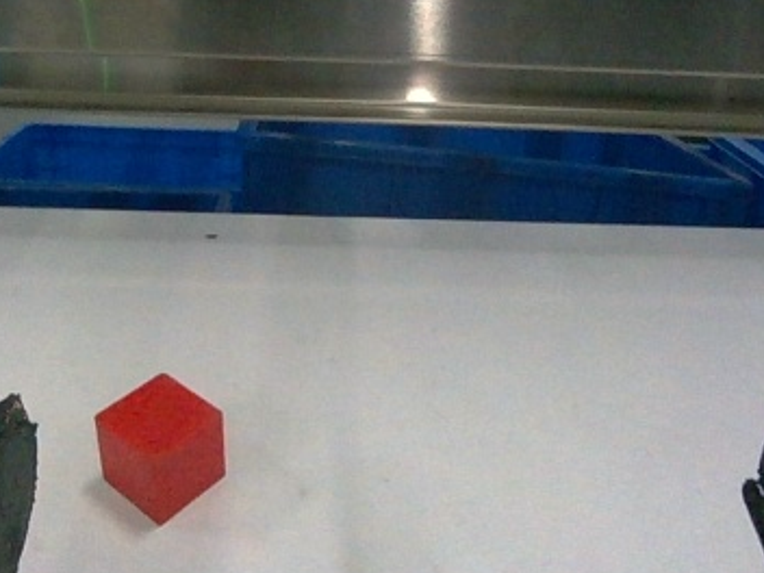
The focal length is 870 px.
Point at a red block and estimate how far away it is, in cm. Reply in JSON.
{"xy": [161, 435], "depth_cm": 31.6}
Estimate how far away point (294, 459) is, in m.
0.354
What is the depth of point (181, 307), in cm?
44.3
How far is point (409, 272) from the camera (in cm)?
47.8
